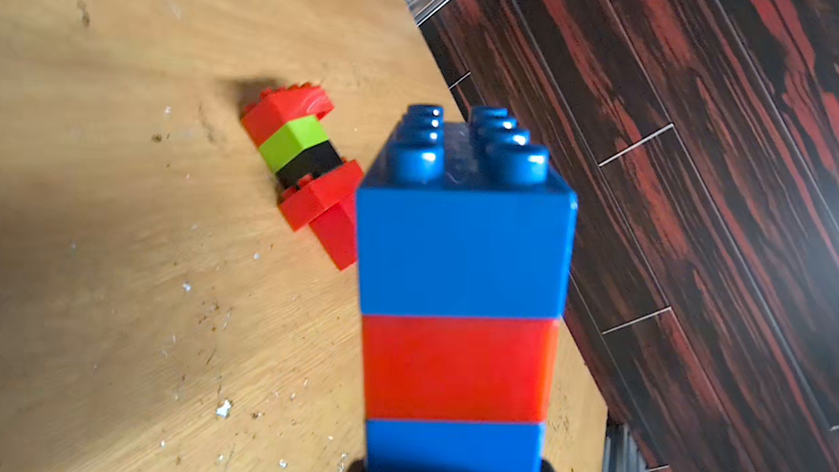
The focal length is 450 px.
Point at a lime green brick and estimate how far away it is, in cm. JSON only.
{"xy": [300, 132], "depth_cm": 29.6}
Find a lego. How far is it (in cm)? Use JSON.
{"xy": [445, 369], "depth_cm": 7.5}
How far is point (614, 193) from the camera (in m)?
0.67
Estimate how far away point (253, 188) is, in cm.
28.0
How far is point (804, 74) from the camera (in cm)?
55.8
